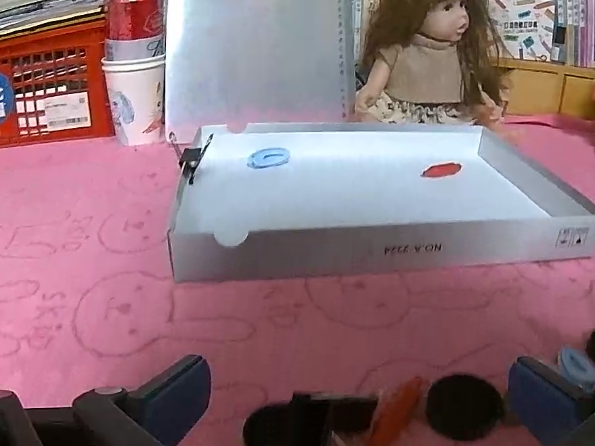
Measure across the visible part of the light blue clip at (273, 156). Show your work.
True size: about 4.0 cm
Edges: (247, 160), (289, 155)
Size in the image = sqrt((289 - 247)^2 + (160 - 155)^2) = 42 px
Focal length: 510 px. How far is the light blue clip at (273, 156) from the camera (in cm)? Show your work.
Distance = focal length * true size / size in the image = 510 * 4.0 / 42 = 48.6 cm
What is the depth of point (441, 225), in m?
0.309
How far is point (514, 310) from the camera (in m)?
0.289
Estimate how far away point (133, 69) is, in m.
0.474
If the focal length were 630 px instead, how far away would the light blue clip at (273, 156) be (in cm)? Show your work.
Distance = focal length * true size / size in the image = 630 * 4.0 / 42 = 60.0 cm
